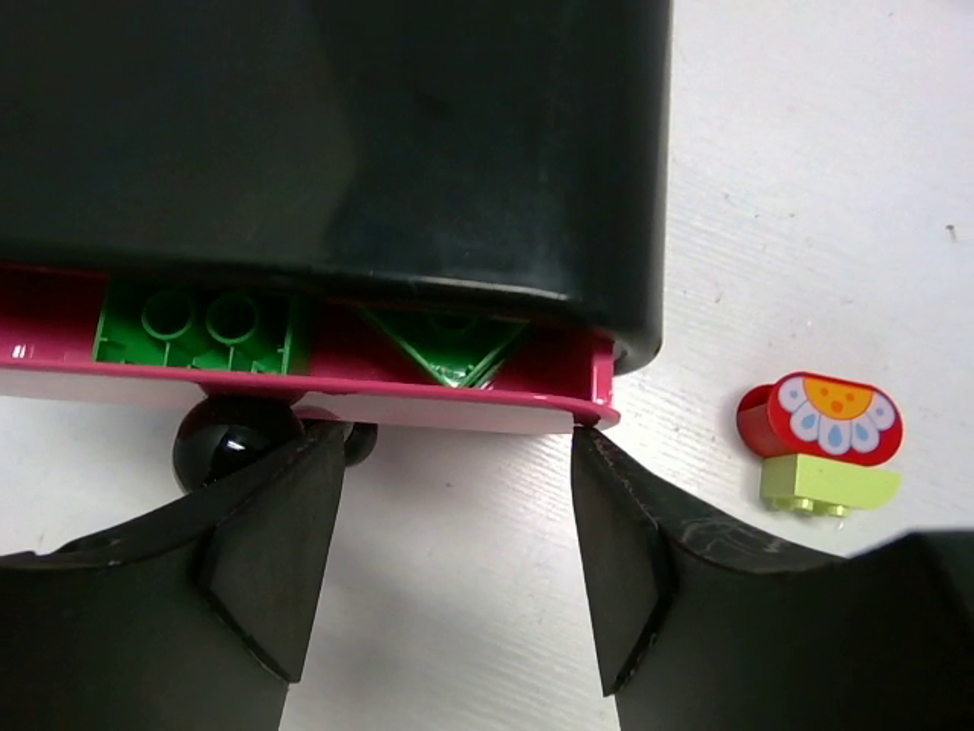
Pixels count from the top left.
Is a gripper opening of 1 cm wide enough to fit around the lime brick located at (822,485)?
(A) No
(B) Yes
A
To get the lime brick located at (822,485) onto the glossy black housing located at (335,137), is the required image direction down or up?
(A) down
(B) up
B
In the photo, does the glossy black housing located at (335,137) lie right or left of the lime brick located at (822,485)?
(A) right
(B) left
B
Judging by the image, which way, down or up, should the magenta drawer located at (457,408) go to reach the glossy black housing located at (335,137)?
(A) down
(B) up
B
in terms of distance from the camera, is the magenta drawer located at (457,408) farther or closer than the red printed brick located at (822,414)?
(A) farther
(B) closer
B
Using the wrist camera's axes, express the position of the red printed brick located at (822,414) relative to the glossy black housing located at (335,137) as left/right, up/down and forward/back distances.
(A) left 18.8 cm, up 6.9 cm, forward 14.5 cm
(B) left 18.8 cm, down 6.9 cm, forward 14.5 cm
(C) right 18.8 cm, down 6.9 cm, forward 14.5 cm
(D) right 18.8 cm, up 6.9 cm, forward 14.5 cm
C
